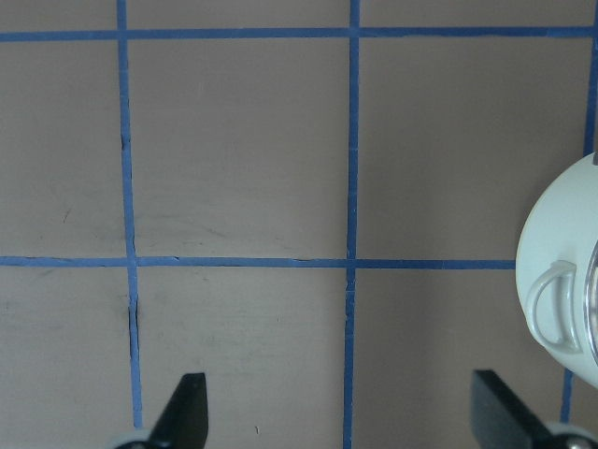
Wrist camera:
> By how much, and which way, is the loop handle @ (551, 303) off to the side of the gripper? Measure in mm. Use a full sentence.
I need to move sideways to line up with the loop handle @ (551, 303), and the move is 192 mm right.
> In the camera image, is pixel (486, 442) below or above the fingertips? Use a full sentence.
In the camera image, pixel (486, 442) is below the fingertips.
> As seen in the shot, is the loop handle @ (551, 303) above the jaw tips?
Yes.
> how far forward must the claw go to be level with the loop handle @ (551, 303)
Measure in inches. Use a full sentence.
Along the tool axis, the loop handle @ (551, 303) sits beyond the tool tip by 7.5 in.
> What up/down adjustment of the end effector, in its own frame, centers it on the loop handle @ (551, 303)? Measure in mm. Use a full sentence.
In gripper coordinates, the vertical correction needed to align with the loop handle @ (551, 303) is 26 mm down.
